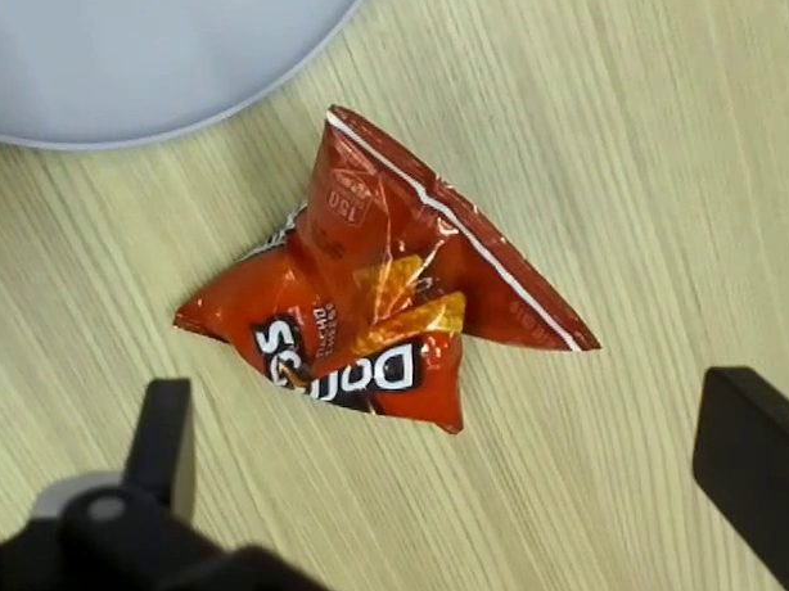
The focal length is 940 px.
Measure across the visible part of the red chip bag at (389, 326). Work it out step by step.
Actual size ≈ 9.3 cm
Endpoints: (330, 404), (478, 210)
Apparent size = sqrt((478 - 330)^2 + (404 - 210)^2) = 244 px
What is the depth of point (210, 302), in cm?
38.9
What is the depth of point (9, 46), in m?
0.36
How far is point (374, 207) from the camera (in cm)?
31.7
